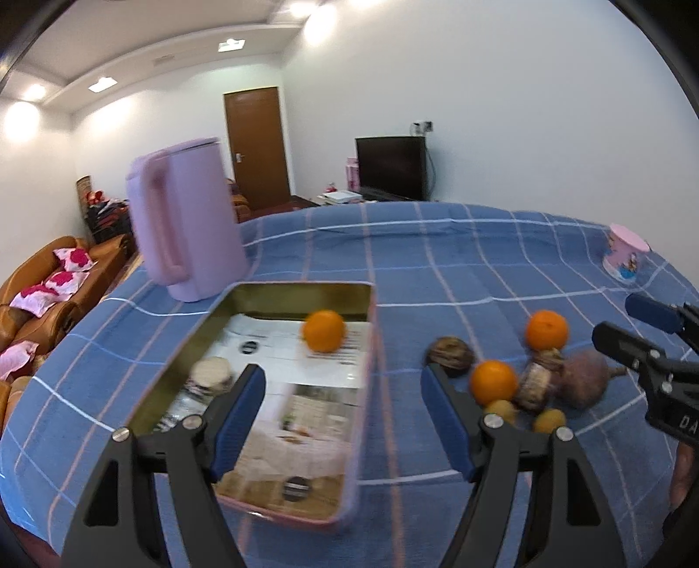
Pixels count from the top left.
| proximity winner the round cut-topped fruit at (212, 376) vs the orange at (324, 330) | The round cut-topped fruit |
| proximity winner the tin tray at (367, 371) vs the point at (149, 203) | The tin tray at (367, 371) |
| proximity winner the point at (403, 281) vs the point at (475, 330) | The point at (475, 330) |
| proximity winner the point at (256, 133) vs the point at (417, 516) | The point at (417, 516) |
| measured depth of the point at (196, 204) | 281 millimetres |
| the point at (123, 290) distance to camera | 319 millimetres |
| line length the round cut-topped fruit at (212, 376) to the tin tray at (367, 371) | 113 millimetres |
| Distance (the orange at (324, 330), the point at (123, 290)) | 348 millimetres |
